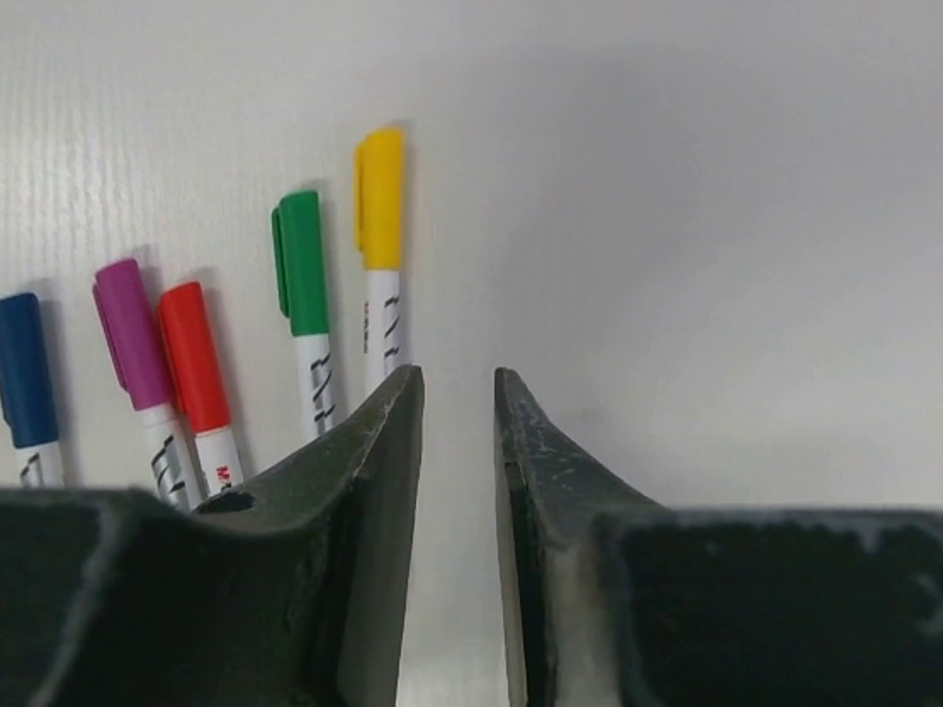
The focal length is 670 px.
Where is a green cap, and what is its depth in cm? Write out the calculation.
Pixel: (296, 218)
Endpoints: (293, 195), (305, 334)
Apparent size = √((305 - 293)² + (334 - 195)²) = 140 px
Physical size ≈ 4.0 cm
Distance from the camera = focal length × physical size / apparent size = 670 × 4.0 / 140 = 19.1 cm
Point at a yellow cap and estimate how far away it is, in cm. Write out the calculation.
Pixel: (379, 155)
Endpoints: (379, 130), (379, 269)
Apparent size = 269 - 130 = 139 px
Physical size ≈ 4.1 cm
Distance from the camera = focal length × physical size / apparent size = 670 × 4.1 / 139 = 19.8 cm
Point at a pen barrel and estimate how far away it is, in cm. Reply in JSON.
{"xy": [39, 461], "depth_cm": 18.0}
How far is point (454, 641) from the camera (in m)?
0.196
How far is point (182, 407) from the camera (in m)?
0.188
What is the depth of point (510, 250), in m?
0.205
